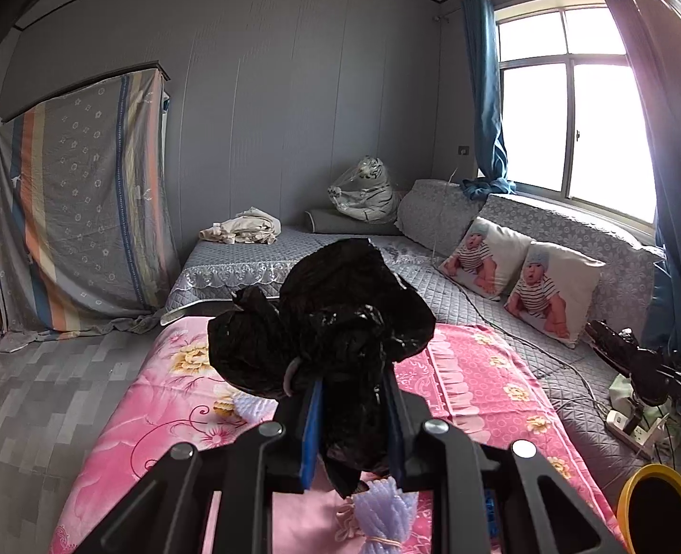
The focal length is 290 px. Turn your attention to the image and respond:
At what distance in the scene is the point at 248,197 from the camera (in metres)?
2.132

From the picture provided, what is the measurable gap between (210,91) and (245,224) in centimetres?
116.0

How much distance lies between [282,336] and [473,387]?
42.9cm

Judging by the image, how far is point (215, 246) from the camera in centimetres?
157.5

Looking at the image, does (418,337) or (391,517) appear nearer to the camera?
(418,337)

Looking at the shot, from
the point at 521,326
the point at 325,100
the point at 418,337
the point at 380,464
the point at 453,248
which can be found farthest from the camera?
the point at 325,100

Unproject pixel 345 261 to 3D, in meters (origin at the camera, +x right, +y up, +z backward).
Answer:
(0.002, 0.007, -0.132)

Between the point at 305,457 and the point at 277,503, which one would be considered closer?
the point at 305,457

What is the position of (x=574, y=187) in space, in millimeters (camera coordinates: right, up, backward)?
(1480, 616, -1359)

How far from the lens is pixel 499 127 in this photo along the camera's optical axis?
1604 mm

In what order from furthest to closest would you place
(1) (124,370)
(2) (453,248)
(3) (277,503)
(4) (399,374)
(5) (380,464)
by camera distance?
(2) (453,248) → (1) (124,370) → (4) (399,374) → (3) (277,503) → (5) (380,464)

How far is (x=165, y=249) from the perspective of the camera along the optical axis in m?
1.639

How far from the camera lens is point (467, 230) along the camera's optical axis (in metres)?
1.504

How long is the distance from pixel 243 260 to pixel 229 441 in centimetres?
114.5

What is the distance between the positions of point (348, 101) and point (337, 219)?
40.88 inches

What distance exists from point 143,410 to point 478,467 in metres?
0.465

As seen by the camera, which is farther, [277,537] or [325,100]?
[325,100]

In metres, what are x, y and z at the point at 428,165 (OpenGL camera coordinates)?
(0.810, 1.062, -2.518)

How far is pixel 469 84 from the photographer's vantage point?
74.27 inches

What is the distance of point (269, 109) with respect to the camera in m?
1.938

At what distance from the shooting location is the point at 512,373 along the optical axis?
465 millimetres

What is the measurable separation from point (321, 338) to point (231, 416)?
13.19 inches

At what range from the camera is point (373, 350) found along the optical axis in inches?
4.23
